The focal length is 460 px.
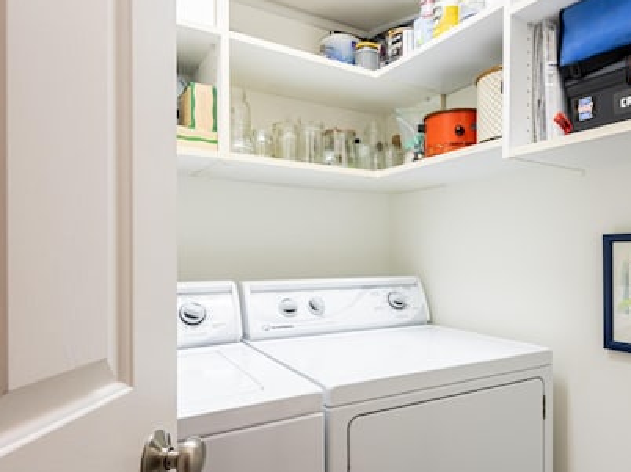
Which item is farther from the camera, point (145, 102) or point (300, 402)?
point (300, 402)

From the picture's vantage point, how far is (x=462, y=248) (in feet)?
6.03

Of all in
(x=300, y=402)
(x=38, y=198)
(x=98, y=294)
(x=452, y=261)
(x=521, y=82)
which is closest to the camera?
(x=38, y=198)

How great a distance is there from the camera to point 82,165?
560mm

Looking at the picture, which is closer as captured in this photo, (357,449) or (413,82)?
(357,449)

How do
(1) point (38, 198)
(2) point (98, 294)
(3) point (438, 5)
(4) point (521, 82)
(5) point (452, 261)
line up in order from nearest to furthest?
(1) point (38, 198), (2) point (98, 294), (4) point (521, 82), (3) point (438, 5), (5) point (452, 261)

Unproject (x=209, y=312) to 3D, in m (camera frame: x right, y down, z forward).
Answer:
(-0.35, 0.27, 1.62)

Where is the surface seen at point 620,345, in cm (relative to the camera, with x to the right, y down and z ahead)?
(90, 32, 120)

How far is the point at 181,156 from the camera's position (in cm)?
148

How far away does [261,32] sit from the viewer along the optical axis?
2.04 m

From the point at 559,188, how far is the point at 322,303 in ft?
3.14

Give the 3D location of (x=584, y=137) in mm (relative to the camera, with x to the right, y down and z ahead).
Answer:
(645, -237, 1016)

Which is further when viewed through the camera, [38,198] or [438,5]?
[438,5]

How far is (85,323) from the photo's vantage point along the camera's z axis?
558 mm

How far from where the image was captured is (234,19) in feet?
6.57

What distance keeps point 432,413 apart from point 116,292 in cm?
84

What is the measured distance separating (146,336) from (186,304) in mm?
956

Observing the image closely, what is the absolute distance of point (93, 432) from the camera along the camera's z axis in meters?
0.55

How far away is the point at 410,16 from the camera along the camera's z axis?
2.05 metres

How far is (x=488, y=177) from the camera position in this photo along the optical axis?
1.72 meters

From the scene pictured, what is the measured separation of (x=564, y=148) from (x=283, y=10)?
4.73 feet

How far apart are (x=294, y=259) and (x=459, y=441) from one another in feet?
3.75

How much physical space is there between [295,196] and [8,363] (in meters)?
1.69
